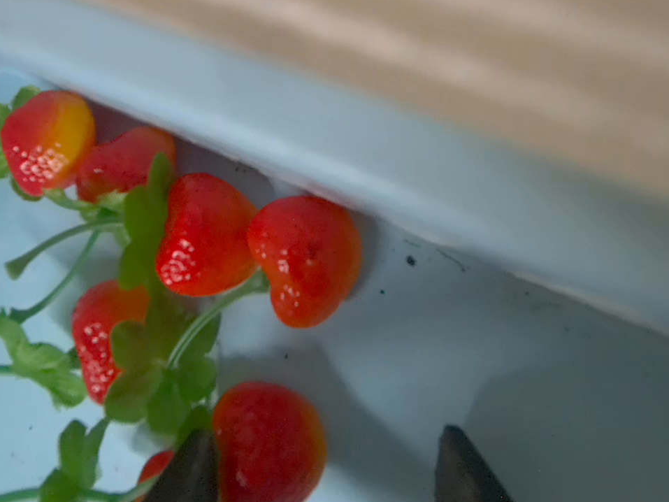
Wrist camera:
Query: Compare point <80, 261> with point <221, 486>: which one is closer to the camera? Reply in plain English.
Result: Point <221, 486> is closer.
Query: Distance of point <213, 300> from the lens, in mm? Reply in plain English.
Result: Close to 112 millimetres.
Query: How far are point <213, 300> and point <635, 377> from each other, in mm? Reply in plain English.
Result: The distance is about 91 millimetres.
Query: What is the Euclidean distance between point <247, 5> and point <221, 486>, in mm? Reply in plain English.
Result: Close to 105 millimetres.
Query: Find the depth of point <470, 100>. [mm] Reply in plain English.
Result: About 109 millimetres from the camera.
